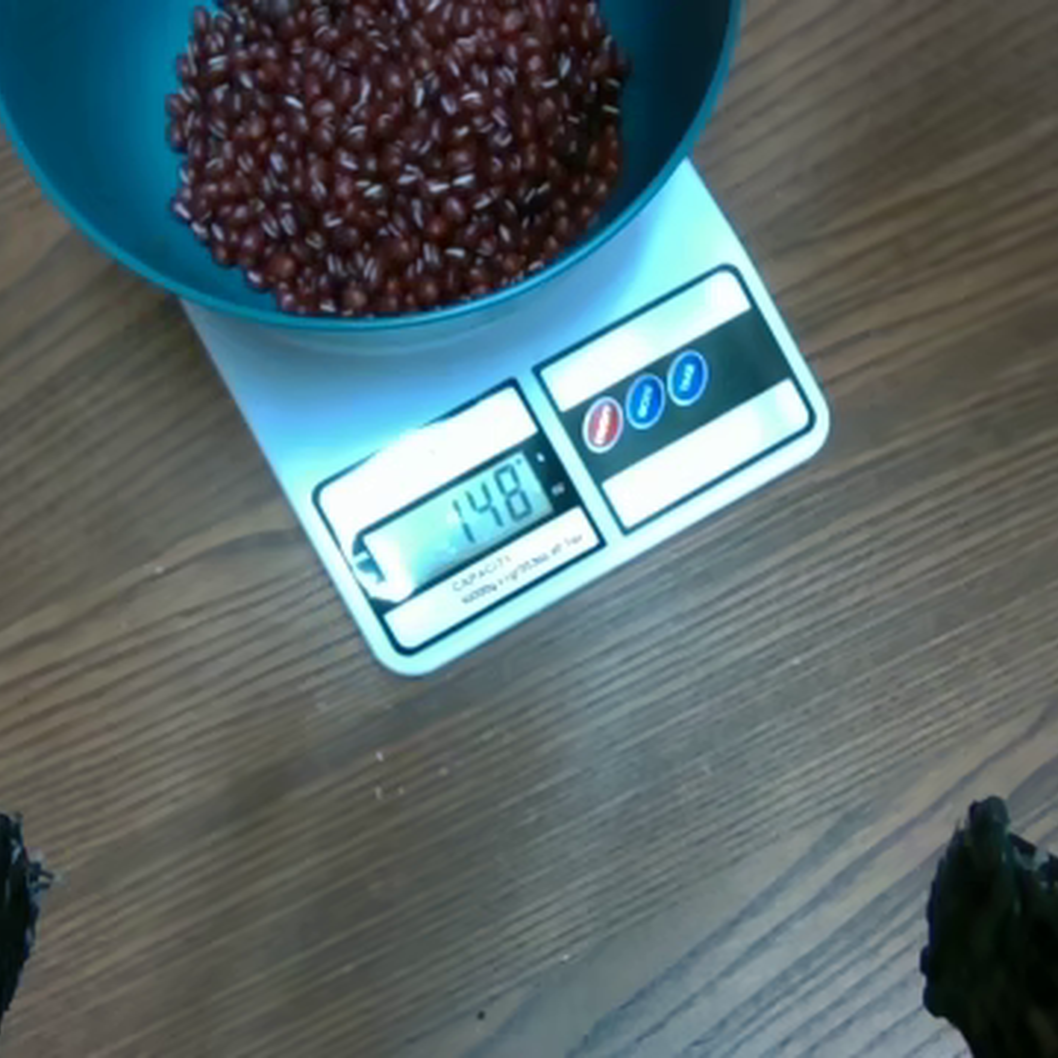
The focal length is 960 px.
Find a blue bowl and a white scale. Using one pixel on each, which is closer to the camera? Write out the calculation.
Blue bowl: pixel (77, 57), depth: about 23.0 cm
White scale: pixel (489, 465), depth: about 27.7 cm
Depths: 23.0 < 27.7
Closer: blue bowl
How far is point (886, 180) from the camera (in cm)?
30.7
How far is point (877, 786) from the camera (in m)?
0.286
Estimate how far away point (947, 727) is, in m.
0.288
